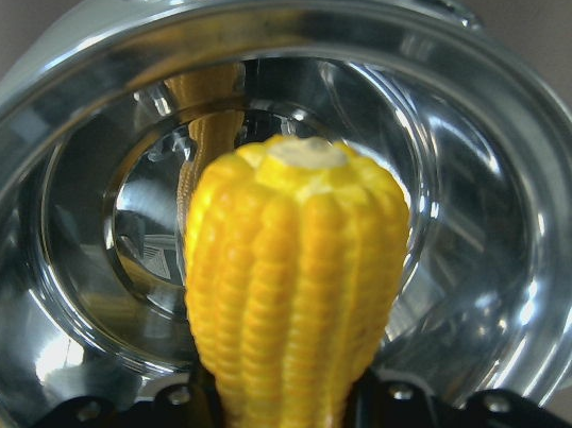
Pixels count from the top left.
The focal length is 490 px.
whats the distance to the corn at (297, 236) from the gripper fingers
Close to 7.5 centimeters.
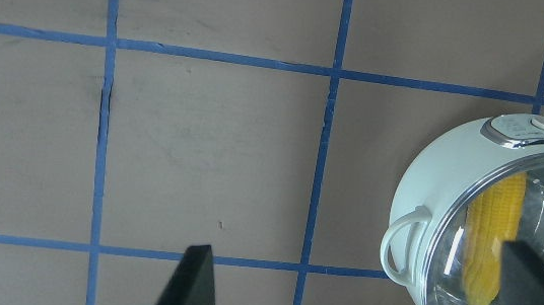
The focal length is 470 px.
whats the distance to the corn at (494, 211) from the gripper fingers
Close to 35.4 centimeters.
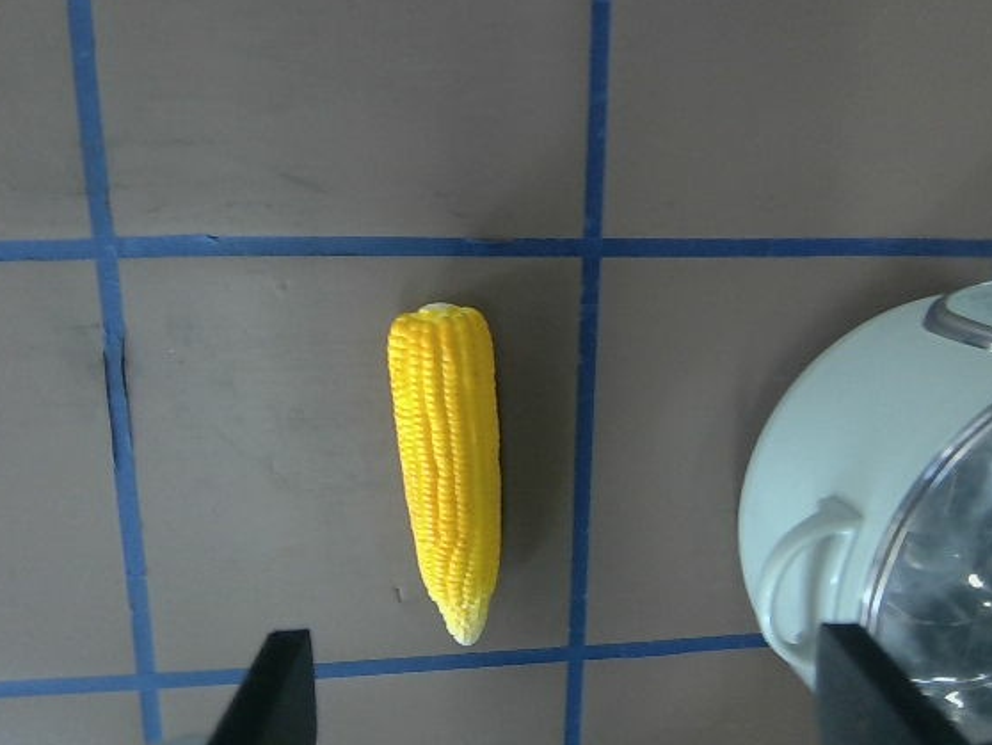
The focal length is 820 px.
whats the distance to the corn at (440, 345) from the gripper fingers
Close to 24.1 centimeters.
